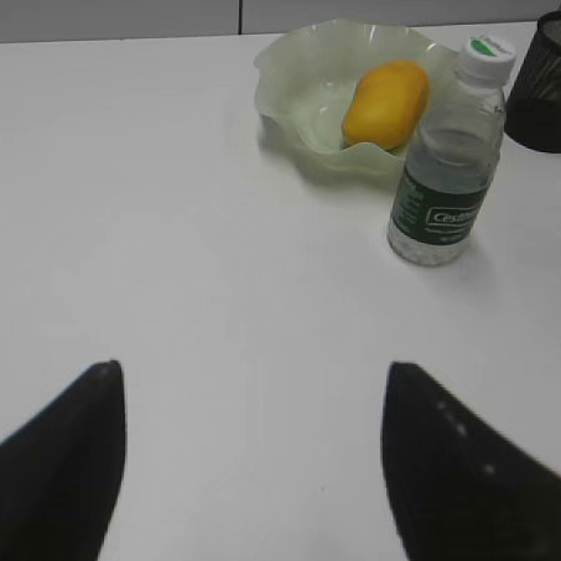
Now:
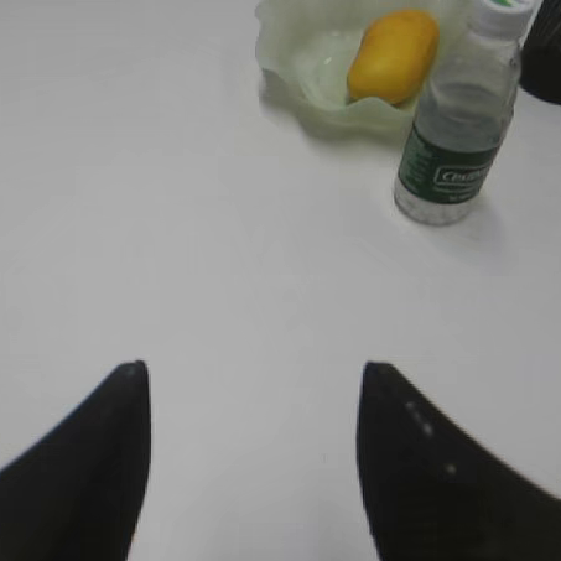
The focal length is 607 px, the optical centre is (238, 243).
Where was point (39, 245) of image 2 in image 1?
[42, 280]
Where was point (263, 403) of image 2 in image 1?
[260, 436]
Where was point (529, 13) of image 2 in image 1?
[512, 62]
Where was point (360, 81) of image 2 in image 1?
[355, 127]
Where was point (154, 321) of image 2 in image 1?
[153, 355]
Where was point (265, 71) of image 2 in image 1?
[264, 117]
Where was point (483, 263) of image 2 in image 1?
[475, 301]
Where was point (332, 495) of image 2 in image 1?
[329, 530]
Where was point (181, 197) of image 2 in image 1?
[181, 235]
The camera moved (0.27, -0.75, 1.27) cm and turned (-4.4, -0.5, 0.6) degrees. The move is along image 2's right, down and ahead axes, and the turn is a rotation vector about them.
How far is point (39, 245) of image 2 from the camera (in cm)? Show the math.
Match in image 1: (42, 280)
Lens distortion: small
Corrected for the turn = (42, 280) rotated by (4.4, 0.5, -0.6) degrees = (48, 235)
Shift in y = 235 - 245 = -10 px
Pixels from centre = 235 - 243 = -8 px
Depth = (focal length · move down - pixels from centre · move ahead) / shift = (607 · (-0.75) - (-8) · 1.27) / (-10) = (-455.25 - (-10.16)) / (-10) = -445.09 / (-10) = 44.5 cm
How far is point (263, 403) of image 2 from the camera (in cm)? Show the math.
Match in image 1: (260, 436)
Lens distortion: small
Corrected for the turn = (260, 436) rotated by (4.4, 0.5, -0.6) degrees = (267, 386)
Shift in y = 386 - 403 = -17 px
Pixels from centre = 386 - 243 = 143 px
Depth = (focal length · move down - pixels from centre · move ahead) / shift = (607 · (-0.75) - 143 · 1.27) / (-17) = (-455.25 - 181.61) / (-17) = -636.86 / (-17) = 37.5 cm
